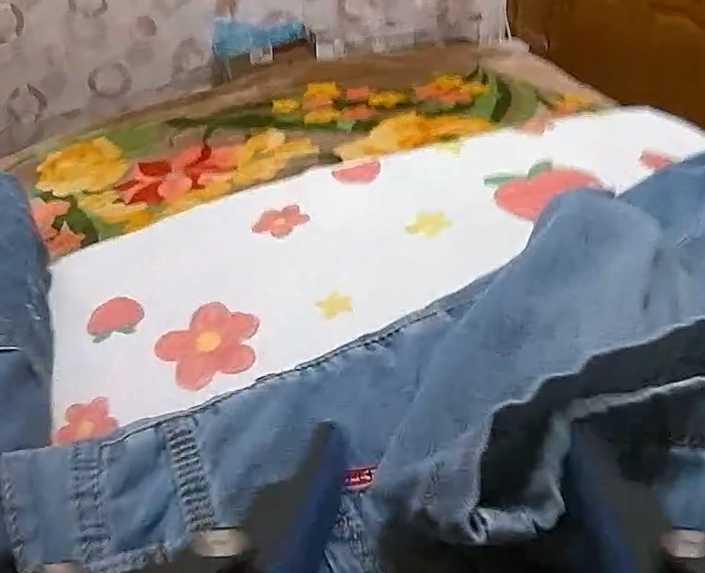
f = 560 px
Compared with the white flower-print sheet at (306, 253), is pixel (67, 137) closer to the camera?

no

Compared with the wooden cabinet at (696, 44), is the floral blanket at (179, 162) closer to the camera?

yes

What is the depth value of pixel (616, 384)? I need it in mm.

118 mm

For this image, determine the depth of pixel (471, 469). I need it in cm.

11.1 cm

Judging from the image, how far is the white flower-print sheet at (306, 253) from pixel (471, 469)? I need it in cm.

21.1 cm

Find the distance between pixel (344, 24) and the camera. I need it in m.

1.870 m

